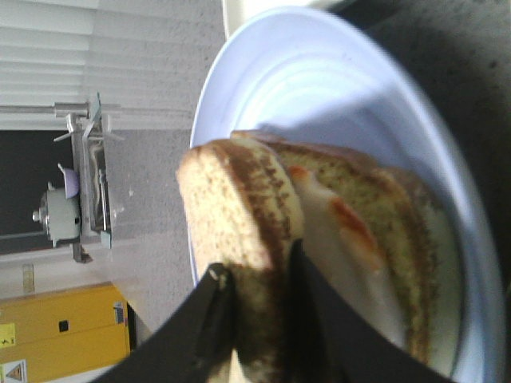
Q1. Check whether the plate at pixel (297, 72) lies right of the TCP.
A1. yes

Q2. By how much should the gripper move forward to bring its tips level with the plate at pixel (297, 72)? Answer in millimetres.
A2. 97 millimetres ahead.

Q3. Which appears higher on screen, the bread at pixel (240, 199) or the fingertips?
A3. In the image, the bread at pixel (240, 199) appears higher than the fingertips.

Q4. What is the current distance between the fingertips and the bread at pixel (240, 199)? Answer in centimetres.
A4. 3.3 centimetres from the fingertips.

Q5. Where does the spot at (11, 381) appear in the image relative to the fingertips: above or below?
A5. The spot at (11, 381) appears below the fingertips in the image.

